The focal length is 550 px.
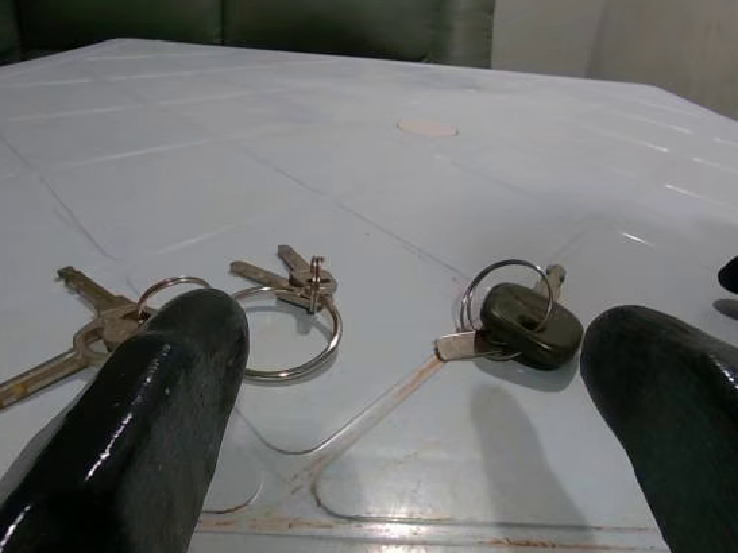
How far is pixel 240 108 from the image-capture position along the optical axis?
17.54 inches

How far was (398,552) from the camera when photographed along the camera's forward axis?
11.3 centimetres

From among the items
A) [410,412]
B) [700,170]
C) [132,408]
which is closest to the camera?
[132,408]

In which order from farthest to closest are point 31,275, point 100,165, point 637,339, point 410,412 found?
1. point 100,165
2. point 31,275
3. point 410,412
4. point 637,339

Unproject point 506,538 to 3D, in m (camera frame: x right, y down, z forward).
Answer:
(0.030, 0.057, 0.117)

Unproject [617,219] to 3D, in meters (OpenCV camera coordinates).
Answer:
(0.135, -0.031, 0.294)

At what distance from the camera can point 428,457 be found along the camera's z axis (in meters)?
0.136

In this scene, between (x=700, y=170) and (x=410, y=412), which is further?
(x=700, y=170)

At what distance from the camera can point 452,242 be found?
9.78 inches

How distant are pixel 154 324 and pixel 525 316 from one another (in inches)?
4.79

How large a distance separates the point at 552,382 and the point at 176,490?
12.4cm

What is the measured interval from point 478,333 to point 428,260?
58 mm

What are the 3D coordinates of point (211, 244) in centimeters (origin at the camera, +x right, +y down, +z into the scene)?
(-6.4, -1.3, 22.3)

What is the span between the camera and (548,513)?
0.406 ft

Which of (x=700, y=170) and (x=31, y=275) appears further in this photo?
(x=700, y=170)

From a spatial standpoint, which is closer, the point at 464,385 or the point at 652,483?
the point at 652,483

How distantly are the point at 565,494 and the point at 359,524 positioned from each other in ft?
0.164

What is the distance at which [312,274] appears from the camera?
19.7 cm

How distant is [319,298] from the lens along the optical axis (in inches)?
7.42

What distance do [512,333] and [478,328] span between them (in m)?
0.020

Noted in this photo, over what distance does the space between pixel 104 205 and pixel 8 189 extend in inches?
1.97

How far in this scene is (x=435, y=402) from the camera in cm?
15.3

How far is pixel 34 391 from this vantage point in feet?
0.467
